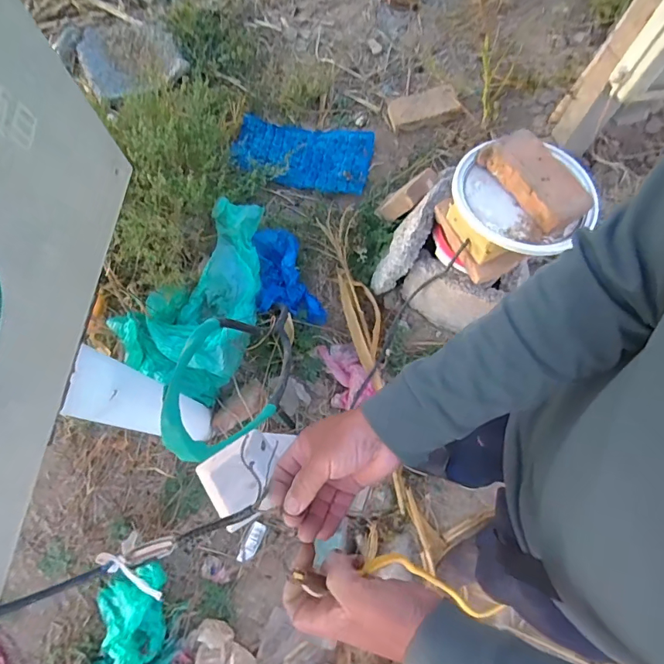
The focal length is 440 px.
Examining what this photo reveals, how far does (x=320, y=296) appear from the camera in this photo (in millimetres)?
1304

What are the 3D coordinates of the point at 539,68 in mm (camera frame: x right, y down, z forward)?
(589, -747, 1260)

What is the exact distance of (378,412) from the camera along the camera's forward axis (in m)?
0.393

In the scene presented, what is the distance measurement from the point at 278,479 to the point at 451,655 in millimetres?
198

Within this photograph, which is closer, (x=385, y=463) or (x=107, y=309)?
(x=385, y=463)

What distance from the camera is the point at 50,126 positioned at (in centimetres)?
47.3

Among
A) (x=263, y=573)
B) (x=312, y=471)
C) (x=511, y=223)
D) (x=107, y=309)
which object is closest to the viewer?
(x=312, y=471)

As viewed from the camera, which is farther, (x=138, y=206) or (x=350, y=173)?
(x=350, y=173)

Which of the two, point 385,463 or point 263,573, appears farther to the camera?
point 263,573

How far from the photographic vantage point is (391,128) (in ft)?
4.436

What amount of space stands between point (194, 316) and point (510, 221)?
31.70 inches

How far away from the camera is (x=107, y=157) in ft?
1.840

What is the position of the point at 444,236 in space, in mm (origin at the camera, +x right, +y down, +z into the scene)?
(273, -232, 1077)

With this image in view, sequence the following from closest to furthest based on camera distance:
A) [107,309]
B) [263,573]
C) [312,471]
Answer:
[312,471], [263,573], [107,309]

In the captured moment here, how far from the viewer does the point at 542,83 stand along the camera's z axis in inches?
49.47

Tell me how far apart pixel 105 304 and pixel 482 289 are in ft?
3.307

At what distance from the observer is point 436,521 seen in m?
1.149

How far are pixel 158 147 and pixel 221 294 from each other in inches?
15.83

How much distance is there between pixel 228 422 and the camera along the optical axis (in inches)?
44.38

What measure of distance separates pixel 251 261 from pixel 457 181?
579 mm

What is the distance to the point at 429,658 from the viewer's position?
32.4cm

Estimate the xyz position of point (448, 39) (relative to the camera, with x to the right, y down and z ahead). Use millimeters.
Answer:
(349, -875, 1331)

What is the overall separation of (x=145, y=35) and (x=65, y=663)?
1765 millimetres
